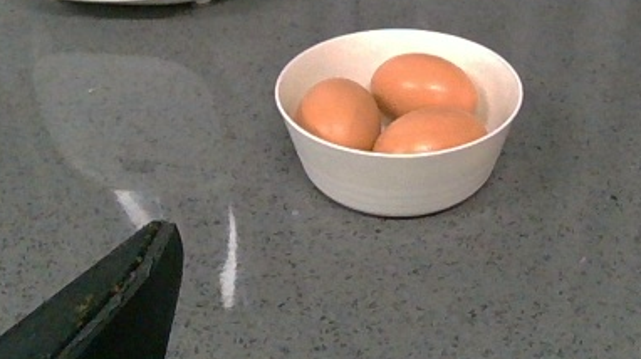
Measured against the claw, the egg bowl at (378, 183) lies left.
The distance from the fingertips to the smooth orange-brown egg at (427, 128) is 19.2 cm.
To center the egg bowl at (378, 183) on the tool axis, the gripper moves 1.2 cm left and 10.7 cm down.
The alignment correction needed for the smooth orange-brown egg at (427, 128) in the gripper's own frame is 0.9 cm right and 9.1 cm down.
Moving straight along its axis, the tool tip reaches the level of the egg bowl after 15.0 cm.
